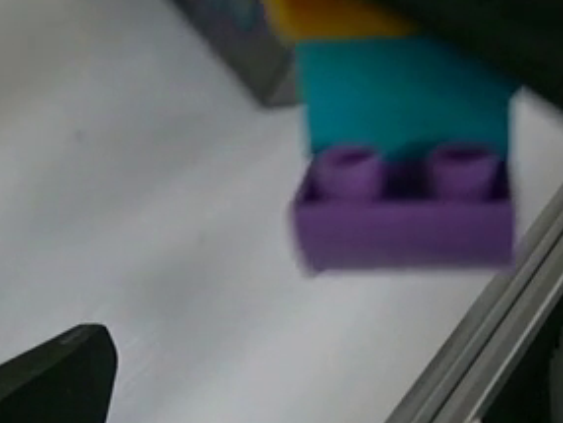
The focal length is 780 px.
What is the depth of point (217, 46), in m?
0.302
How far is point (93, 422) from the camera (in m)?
0.140
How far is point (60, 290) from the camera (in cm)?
26.1
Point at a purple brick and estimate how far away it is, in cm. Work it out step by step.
Pixel: (436, 211)
Endpoints: (294, 210), (512, 206)
Size in pixels = sqrt((512 - 294)^2 + (210 - 206)^2) = 218 px
Physical size ≈ 3.0 cm
Distance from the camera = focal length * physical size / size in pixels = 780 * 3.0 / 218 = 10.7 cm
